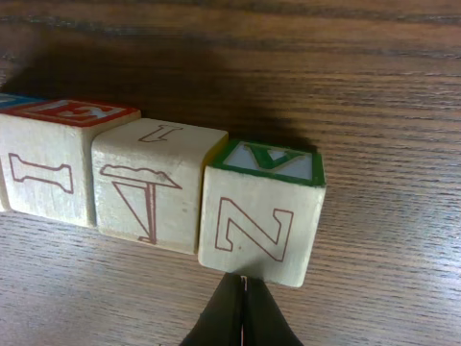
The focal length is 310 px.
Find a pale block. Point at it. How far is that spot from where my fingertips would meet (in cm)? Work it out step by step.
Where the fingertips would meet: at (240, 286), depth: about 9.5 cm
Pale block: at (48, 130), depth: about 8.1 cm
Ahead = object depth - fingertip depth = 8.1 - 9.5 = -1.4 cm
Right of the fingertips: about -5.0 cm
Down from the fingertips: about -4.6 cm
Straight-line distance = sqrt(ahead^2 + right^2 + down^2) = sqrt((-1.4)^2 + (-5.0)^2 + (-4.6)^2) = 6.9 cm
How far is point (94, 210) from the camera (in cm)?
8.8
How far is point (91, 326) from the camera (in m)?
0.15
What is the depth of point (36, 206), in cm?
9.0
